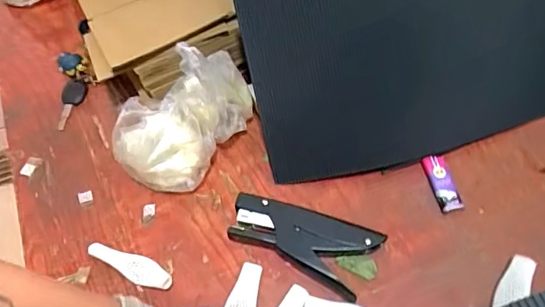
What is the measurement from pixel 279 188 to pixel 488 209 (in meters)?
0.220

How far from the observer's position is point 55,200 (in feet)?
1.787

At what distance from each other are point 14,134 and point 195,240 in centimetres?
28.5

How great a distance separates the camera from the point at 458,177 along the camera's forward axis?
1.701 feet

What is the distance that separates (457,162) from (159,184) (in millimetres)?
327

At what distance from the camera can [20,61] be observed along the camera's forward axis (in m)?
0.653

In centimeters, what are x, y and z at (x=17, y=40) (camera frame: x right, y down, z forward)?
(-36.6, -16.1, 69.0)

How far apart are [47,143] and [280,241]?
0.316 metres

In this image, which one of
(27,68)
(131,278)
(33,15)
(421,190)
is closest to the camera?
(131,278)

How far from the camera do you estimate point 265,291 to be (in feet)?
1.537

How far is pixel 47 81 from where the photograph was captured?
63.4cm

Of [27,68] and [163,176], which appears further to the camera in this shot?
[27,68]

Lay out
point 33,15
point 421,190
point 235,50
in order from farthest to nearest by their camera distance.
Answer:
1. point 33,15
2. point 235,50
3. point 421,190

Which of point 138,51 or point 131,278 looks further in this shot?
point 138,51

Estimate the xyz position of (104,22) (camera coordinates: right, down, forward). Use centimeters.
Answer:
(-19.3, -15.1, 55.4)

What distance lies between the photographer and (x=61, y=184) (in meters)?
0.552

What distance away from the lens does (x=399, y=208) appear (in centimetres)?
50.8

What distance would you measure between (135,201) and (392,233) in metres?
0.280

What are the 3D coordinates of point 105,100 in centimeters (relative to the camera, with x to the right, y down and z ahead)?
(-21.7, -6.8, 62.3)

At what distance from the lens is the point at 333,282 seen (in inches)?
18.21

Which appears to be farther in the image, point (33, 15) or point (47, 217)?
point (33, 15)

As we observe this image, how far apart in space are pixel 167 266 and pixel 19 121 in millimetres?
288

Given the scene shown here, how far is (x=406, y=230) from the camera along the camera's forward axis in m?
0.496
